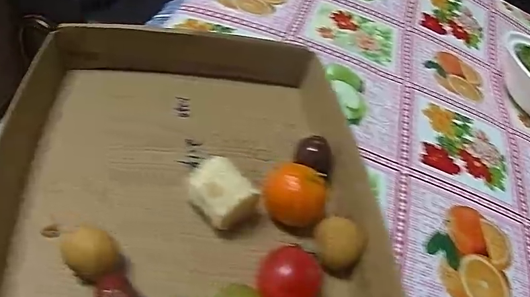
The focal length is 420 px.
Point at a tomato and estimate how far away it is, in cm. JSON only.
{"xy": [291, 275], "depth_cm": 19.2}
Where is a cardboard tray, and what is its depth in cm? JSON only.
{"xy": [111, 118], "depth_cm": 27.3}
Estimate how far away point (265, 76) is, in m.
0.321
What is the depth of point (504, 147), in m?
0.336
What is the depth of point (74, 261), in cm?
18.6
